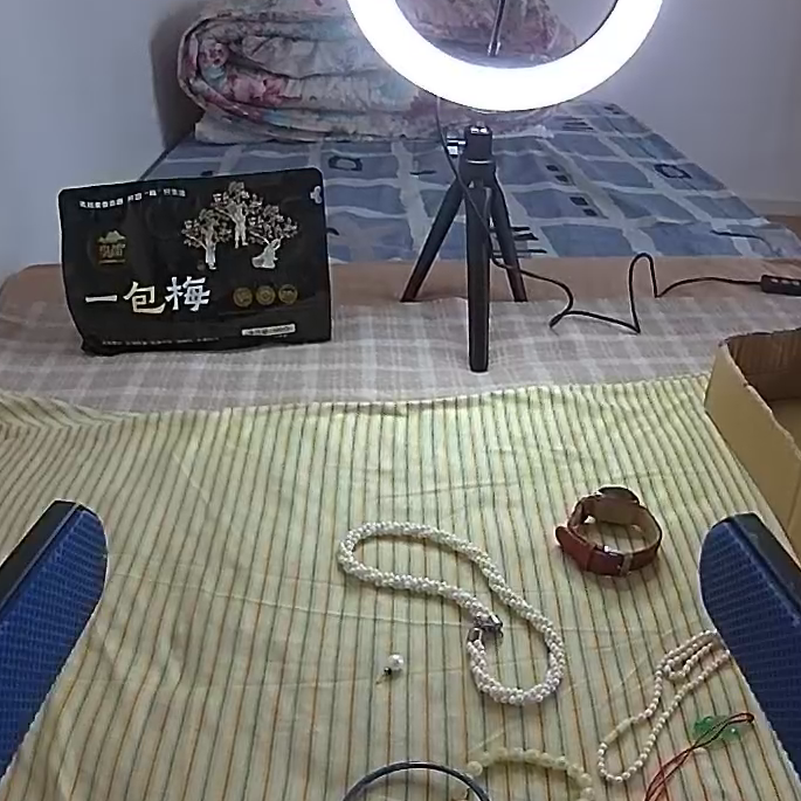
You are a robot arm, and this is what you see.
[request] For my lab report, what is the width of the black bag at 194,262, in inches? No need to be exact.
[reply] 6 in
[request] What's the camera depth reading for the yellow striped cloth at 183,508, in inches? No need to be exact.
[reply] 17 in
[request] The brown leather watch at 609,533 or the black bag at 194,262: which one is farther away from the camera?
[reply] the black bag
